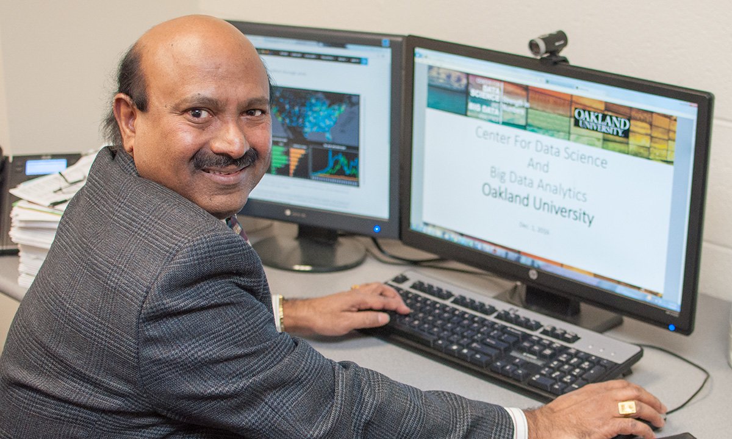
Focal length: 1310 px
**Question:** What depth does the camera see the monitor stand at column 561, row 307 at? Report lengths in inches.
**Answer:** approximately 72.8in

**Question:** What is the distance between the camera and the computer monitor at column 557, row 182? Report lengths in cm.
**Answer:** approximately 176.9cm

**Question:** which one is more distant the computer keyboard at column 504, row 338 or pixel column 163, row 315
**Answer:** the computer keyboard at column 504, row 338

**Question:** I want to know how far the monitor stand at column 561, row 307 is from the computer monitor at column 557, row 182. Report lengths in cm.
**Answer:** approximately 19.4cm

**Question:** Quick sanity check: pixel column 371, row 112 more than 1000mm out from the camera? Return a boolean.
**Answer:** true

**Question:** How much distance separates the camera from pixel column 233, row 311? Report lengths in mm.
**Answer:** approximately 1404mm

